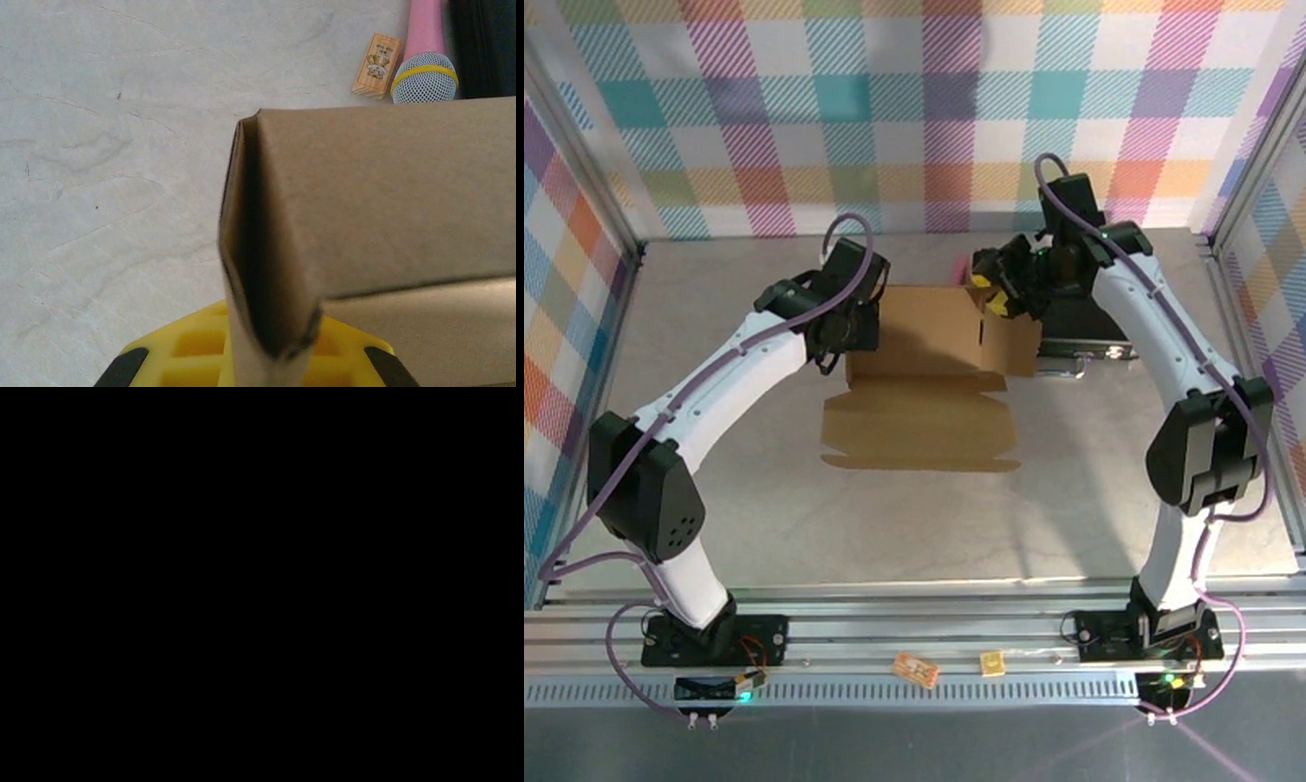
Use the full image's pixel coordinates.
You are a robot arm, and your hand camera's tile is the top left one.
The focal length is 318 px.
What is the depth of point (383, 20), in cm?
32.1
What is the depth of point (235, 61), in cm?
31.9
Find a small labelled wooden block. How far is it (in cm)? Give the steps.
Position in the image: (376, 55)
Endpoints: (367, 96), (389, 36)
Span in the image = √((389 - 367)² + (96 - 36)²) = 64 px
Actual span ≈ 6.3 cm
Distance from the camera = focal length · actual span / span in the image = 318 · 6.3 / 64 = 31.3 cm
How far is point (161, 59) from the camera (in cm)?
32.3
